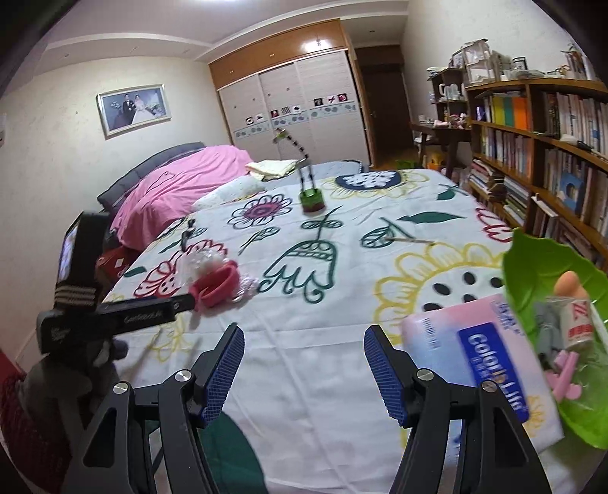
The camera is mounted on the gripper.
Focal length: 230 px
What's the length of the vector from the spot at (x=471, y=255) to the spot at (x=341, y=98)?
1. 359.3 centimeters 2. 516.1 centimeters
1. 359.3 centimeters
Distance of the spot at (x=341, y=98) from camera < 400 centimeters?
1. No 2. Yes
2. Yes
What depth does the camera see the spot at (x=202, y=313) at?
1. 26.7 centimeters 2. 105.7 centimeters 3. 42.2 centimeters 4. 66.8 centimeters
1. 26.7 centimeters
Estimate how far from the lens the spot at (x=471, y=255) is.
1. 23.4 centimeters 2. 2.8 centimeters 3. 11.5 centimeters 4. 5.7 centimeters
1. 23.4 centimeters
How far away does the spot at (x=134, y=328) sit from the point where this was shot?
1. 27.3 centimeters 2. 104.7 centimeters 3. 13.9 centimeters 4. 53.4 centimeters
3. 13.9 centimeters
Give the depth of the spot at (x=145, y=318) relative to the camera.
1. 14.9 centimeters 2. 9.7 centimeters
1. 14.9 centimeters
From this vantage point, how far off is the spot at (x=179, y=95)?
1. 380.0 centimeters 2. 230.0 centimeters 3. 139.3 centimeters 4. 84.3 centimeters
2. 230.0 centimeters
